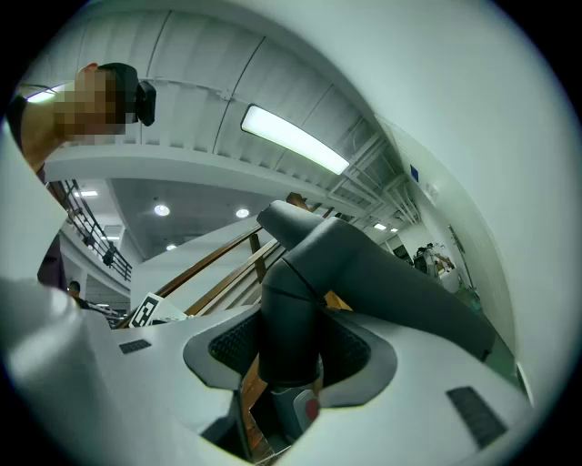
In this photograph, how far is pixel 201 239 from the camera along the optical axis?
6.941 feet

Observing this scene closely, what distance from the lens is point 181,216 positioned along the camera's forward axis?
1782 mm

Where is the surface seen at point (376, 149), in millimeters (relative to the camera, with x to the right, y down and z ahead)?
(1021, -1054, 1343)

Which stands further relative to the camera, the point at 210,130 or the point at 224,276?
the point at 224,276

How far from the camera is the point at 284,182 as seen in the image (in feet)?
4.873

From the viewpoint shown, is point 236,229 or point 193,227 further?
point 236,229

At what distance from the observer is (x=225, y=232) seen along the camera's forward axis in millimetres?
2447

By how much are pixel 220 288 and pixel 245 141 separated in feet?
4.208

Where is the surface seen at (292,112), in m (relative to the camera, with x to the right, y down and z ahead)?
(0.007, -1.131, 0.995)

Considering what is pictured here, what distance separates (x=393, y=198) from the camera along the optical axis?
2.443 m

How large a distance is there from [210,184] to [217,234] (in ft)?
4.611

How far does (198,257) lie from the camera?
77.07 inches

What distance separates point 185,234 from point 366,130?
3098 mm

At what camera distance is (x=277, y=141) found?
94.1 cm

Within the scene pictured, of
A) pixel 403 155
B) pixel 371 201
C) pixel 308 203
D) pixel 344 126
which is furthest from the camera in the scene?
pixel 371 201

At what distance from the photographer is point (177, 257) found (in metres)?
1.753

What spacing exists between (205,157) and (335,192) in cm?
198.9

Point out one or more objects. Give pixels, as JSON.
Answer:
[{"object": "black vacuum nozzle", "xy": [365, 265]}]
